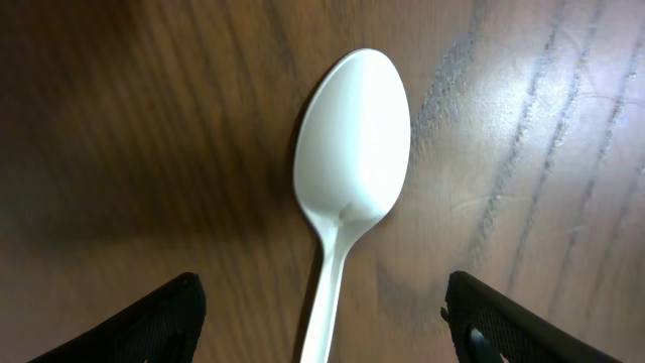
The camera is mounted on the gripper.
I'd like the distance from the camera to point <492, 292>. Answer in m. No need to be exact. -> It's roughly 0.08 m from the lens.
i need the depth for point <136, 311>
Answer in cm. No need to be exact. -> 7 cm or so.
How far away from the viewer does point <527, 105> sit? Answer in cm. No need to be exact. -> That's 11 cm.
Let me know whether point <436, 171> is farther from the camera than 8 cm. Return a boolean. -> True
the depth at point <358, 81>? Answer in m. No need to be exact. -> I'd say 0.10 m.
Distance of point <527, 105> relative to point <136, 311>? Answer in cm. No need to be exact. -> Roughly 12 cm.
